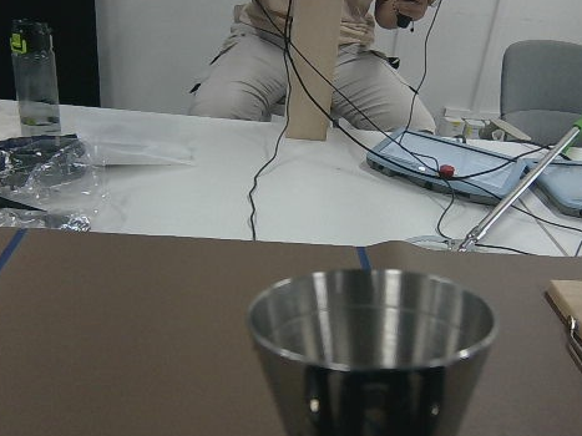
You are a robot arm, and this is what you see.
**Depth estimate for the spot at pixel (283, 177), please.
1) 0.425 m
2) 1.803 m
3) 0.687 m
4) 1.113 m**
4)

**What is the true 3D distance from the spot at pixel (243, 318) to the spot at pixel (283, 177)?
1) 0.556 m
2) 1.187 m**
1)

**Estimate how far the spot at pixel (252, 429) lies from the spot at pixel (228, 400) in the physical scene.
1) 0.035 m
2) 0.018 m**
1)

